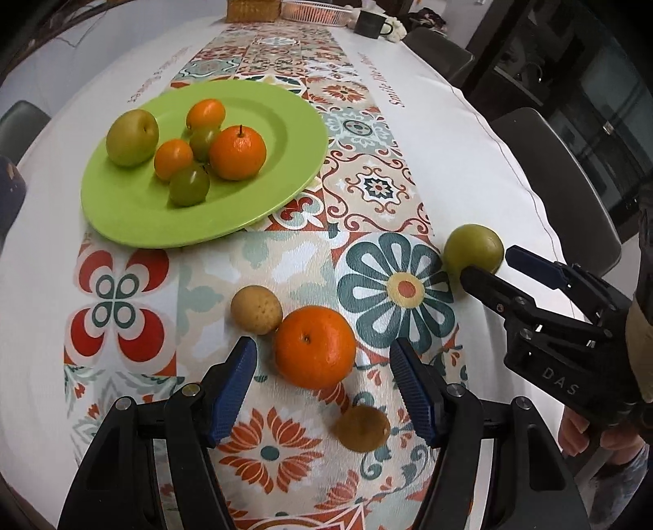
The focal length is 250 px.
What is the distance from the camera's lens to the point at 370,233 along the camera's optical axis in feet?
0.58

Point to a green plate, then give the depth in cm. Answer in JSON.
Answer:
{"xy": [135, 220], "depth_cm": 12.8}

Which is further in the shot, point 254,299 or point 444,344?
point 444,344

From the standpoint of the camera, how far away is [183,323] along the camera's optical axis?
128mm

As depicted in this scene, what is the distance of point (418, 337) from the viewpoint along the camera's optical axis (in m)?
0.16

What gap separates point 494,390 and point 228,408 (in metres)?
0.19

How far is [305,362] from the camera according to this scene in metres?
0.11

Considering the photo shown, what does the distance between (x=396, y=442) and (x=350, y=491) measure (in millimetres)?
42

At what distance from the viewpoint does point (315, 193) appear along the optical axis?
0.601ft

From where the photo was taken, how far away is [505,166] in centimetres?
30.6

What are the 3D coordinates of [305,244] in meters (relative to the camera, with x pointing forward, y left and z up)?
(0.164, 0.012, 0.021)

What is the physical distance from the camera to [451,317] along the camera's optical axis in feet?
0.55

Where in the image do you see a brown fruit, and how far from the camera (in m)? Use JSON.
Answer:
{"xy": [363, 427], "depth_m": 0.106}

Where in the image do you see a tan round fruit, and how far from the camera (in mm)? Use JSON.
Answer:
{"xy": [256, 309], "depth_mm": 120}

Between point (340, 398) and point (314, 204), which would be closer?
point (340, 398)

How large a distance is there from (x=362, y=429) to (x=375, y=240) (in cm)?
12.5

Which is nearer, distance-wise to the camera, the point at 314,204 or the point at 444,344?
the point at 444,344

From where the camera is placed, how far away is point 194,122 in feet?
0.52

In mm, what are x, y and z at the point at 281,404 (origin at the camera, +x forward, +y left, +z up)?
(124, 23, -69)

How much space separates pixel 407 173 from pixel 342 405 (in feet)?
0.68
